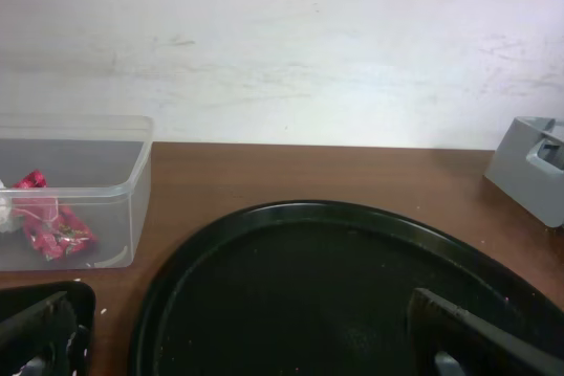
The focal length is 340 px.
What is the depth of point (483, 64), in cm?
59.4
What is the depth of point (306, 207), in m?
0.419
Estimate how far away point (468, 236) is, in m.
0.425
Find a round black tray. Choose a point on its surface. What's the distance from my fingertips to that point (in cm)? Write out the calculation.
Where the fingertips would meet: pixel (241, 308), depth: about 9.5 cm
Round black tray: pixel (279, 293), depth: about 32.2 cm
Forward = object depth - fingertip depth = 32.2 - 9.5 = 22.7 cm
Right of the fingertips: about 3.4 cm
Down from the fingertips: about 6.6 cm
Straight-line distance = sqrt(forward^2 + right^2 + down^2) = sqrt(22.7^2 + 3.4^2 + 6.6^2) = 23.9 cm
